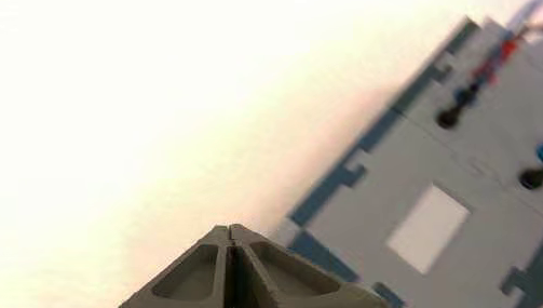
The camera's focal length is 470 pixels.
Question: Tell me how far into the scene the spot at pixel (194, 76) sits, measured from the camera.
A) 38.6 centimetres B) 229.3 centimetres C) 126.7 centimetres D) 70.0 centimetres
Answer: A

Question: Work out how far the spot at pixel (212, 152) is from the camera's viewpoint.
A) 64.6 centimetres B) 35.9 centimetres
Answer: B

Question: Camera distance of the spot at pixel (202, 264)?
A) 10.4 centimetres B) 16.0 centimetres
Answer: A

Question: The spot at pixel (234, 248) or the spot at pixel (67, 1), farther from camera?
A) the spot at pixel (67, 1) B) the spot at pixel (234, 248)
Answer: A

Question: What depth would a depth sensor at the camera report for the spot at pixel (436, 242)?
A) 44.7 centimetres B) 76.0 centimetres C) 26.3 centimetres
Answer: C

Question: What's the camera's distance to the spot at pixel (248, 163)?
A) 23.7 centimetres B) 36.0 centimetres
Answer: B

